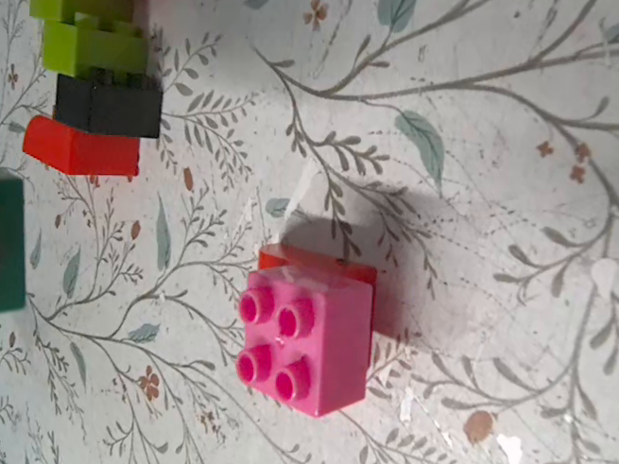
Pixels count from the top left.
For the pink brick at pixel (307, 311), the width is 3.6cm.
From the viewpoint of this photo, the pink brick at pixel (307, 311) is 16.6cm away.
